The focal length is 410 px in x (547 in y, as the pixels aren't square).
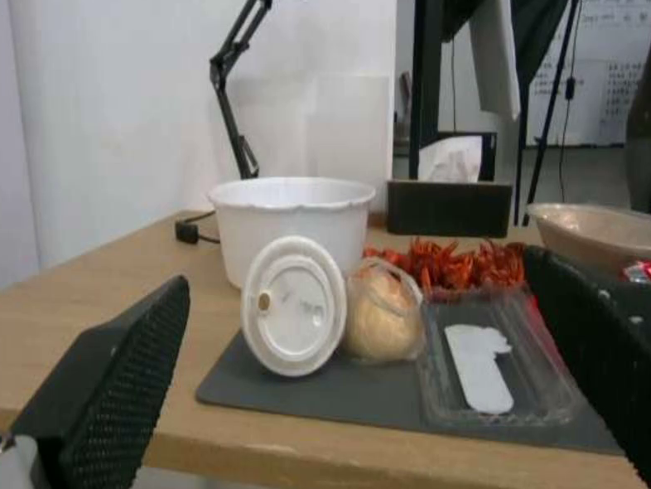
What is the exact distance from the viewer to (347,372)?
0.346 metres

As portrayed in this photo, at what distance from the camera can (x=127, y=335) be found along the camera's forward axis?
0.284 ft

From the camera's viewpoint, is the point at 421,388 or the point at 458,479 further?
the point at 421,388

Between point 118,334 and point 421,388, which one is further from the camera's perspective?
point 421,388

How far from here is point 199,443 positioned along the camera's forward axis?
27.3cm

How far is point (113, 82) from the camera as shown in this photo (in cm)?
93.0

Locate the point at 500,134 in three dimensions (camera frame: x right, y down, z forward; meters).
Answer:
(1.130, -0.526, 2.603)

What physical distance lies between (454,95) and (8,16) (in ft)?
7.710

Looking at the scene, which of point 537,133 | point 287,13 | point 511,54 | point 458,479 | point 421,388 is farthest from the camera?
point 537,133

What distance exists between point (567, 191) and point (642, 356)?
292.7 cm

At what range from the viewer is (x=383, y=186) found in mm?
840

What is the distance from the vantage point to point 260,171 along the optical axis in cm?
91.2

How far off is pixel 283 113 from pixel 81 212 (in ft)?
1.821

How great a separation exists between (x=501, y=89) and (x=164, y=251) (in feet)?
3.685

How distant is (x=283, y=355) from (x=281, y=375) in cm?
2.6

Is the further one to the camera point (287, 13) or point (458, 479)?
point (287, 13)

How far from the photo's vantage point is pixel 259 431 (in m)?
0.281

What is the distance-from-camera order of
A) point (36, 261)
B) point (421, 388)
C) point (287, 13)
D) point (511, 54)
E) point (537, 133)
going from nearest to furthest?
point (421, 388), point (287, 13), point (36, 261), point (511, 54), point (537, 133)

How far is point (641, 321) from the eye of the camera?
8.1cm

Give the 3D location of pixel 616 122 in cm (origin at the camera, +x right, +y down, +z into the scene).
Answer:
(169.4, -53.2, 234.6)

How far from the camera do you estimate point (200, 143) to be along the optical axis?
3.040ft

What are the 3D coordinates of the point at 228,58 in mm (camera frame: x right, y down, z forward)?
(-184, -265, 768)

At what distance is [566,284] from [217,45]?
2.955ft
